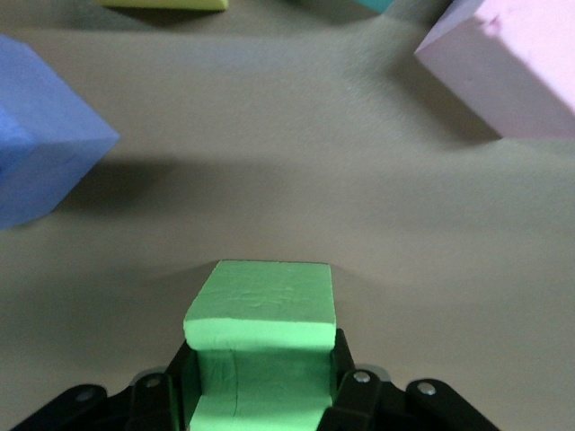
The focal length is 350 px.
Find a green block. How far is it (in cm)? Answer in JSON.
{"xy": [260, 321], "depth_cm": 12.7}
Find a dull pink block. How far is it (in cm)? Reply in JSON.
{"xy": [501, 53], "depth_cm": 11.2}
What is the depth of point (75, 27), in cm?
16.1
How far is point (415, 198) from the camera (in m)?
0.18
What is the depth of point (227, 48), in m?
0.16
